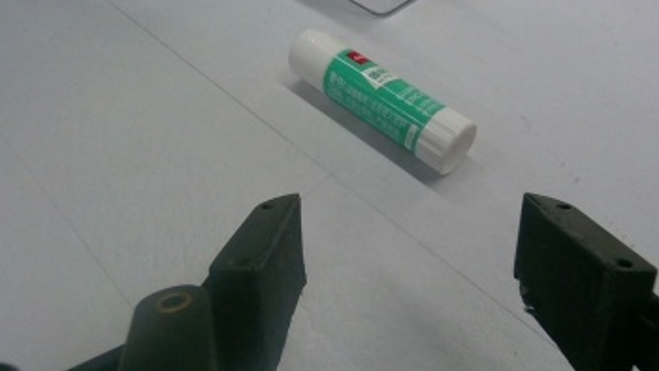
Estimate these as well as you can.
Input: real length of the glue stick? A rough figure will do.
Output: about 10 centimetres
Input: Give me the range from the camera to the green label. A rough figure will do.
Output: about 18 centimetres
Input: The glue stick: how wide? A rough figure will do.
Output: about 2 centimetres
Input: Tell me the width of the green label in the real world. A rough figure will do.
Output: about 2 centimetres
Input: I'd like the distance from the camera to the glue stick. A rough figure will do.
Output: about 17 centimetres
